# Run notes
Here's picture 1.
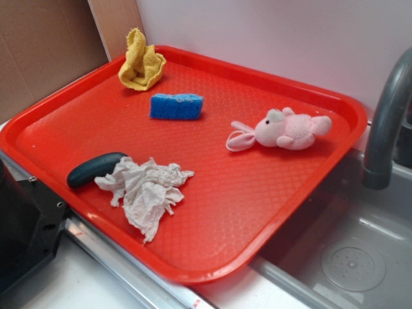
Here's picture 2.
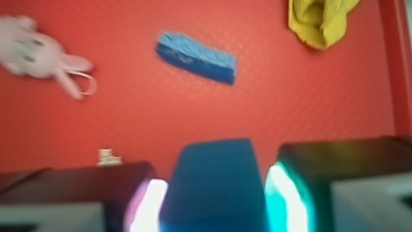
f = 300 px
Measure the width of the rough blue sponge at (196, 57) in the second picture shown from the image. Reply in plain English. The real-world width of the rough blue sponge at (196, 57) in the second picture shown is close to 27 millimetres.
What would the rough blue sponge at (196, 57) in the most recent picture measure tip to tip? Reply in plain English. Physically, the rough blue sponge at (196, 57) in the most recent picture is about 76 millimetres in length.
